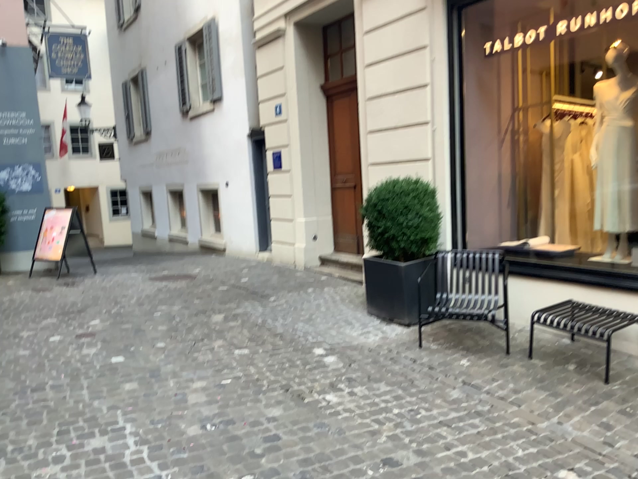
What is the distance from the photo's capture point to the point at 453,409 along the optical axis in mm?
3523

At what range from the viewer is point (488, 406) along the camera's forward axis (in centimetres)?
356

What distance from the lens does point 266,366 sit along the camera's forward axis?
4.31 m

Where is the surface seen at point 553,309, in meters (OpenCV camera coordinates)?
(2.03, 0.59, 4.49)

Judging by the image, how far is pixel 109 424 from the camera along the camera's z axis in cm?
318

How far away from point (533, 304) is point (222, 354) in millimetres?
2903

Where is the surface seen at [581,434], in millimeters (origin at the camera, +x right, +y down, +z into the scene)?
(1607, 1168, 3182)

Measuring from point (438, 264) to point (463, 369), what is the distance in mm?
1050

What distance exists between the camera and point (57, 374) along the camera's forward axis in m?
4.05

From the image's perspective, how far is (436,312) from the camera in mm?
4930

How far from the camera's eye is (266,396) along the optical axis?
12.1 ft

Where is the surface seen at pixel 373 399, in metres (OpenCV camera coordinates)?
(0.42, 1.11, 3.68)

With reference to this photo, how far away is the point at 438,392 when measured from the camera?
12.5 ft

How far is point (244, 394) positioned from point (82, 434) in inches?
42.5

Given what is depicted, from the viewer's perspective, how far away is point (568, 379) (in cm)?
395
